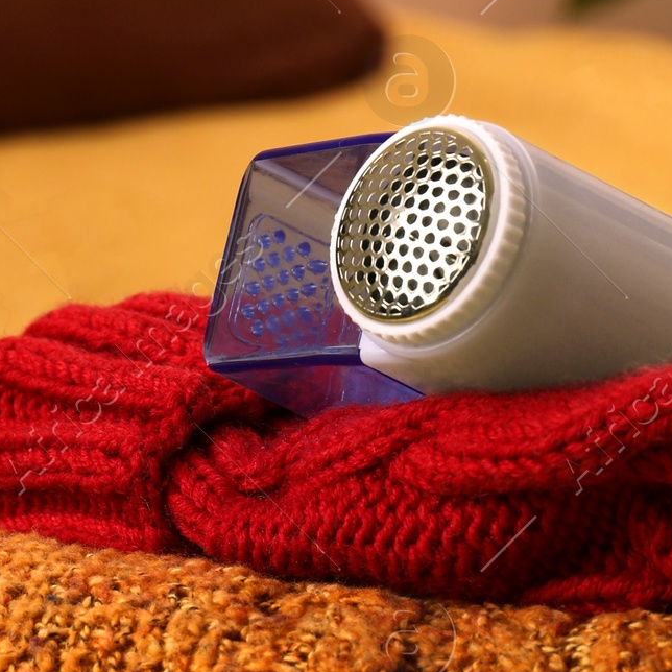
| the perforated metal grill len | 4.4 cm |
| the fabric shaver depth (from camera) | 70.8 cm |
